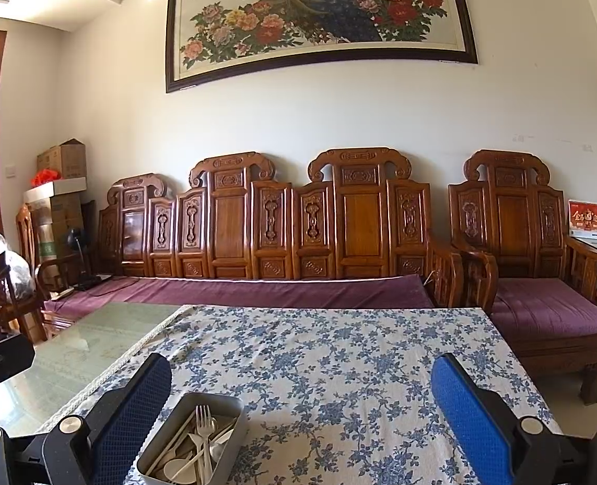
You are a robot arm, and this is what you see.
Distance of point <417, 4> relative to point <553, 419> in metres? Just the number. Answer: 1.89
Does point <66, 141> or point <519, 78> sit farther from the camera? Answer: point <66, 141>
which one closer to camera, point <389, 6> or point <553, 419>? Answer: point <553, 419>
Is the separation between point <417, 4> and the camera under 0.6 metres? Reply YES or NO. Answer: NO
